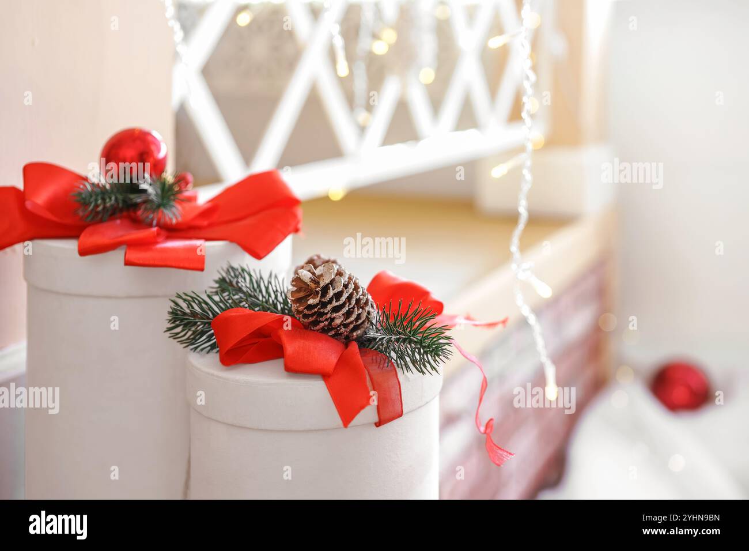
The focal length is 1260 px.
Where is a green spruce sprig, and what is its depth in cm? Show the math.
Location: (271, 295)
Opposite edges: (172, 299), (451, 343)
Span in pixels = √((451 − 172)² + (343 − 299)²) = 282 px
Actual span ≈ 21.3 cm
Depth = focal length × actual span ÷ span in pixels = 1260 × 21.3 ÷ 282 = 95.2 cm
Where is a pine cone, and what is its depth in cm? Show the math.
Location: (330, 299)
Opposite edges: (296, 271), (364, 331)
Span in pixels = √((364 − 296)² + (331 − 271)²) = 91 px
Actual span ≈ 6.6 cm
Depth = focal length × actual span ÷ span in pixels = 1260 × 6.6 ÷ 91 = 91.4 cm
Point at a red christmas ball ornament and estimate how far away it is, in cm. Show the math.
Location: (136, 152)
Opposite edges: (102, 148), (165, 157)
Span in pixels = √((165 − 102)² + (157 − 148)²) = 64 px
Actual span ≈ 5.2 cm
Depth = focal length × actual span ÷ span in pixels = 1260 × 5.2 ÷ 64 = 102.4 cm
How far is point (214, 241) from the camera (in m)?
1.012
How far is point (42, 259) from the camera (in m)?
0.986
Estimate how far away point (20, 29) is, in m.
1.084
